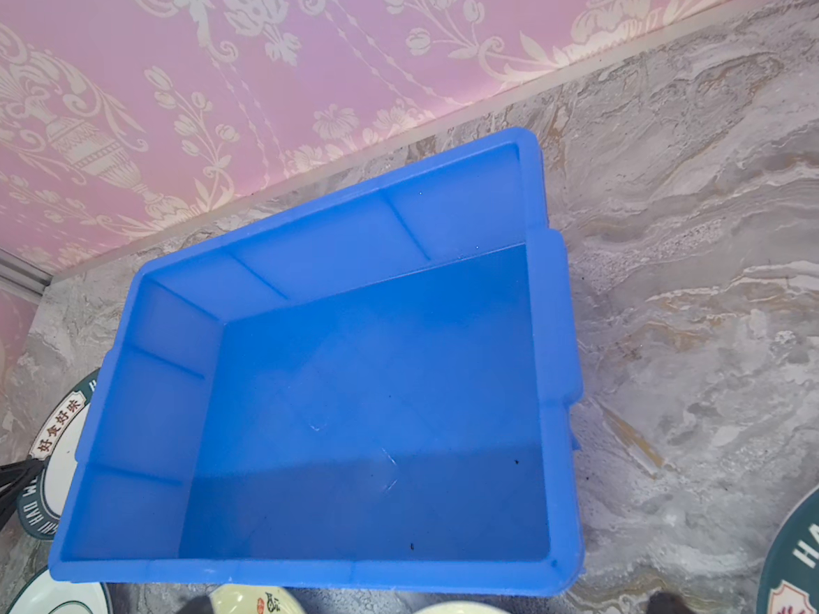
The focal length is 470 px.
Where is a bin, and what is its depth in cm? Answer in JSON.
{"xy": [370, 568], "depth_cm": 22.9}
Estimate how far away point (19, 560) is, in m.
0.500
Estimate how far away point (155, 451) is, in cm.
39.8
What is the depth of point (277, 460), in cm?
39.1
